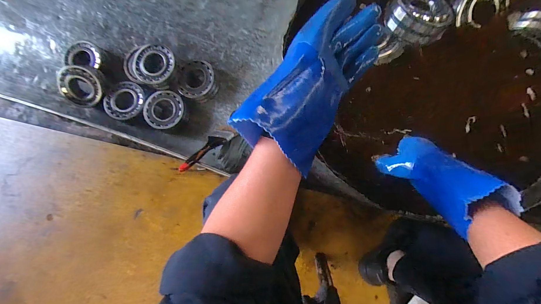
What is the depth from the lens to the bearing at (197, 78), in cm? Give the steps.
Edges: (198, 60), (198, 101)
True span parallel to the image plane ≈ 12.0 cm
Apparent span = 101 − 60 = 41 px
Focal length ≈ 230 px
Distance from the camera = focal length × true span ÷ apparent span = 230 × 12.0 ÷ 41 = 67.3 cm
